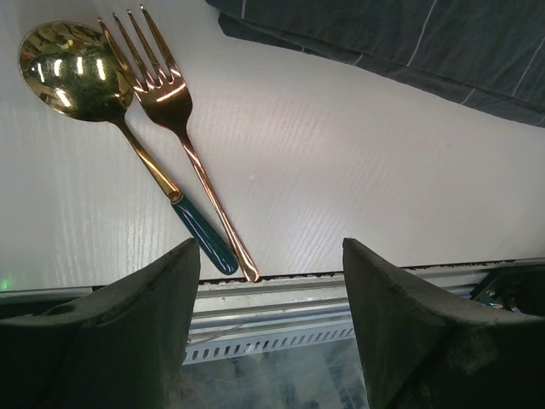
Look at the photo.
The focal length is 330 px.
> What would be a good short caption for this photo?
Cutlery on a white surface
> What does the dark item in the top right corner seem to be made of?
Fabric
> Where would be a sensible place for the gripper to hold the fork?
By its handle, away from the tines
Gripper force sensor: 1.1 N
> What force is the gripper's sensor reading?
1.1 N
> What's the z-distance of the spot at x=318, y=228 from the camera?
26.5 centimeters
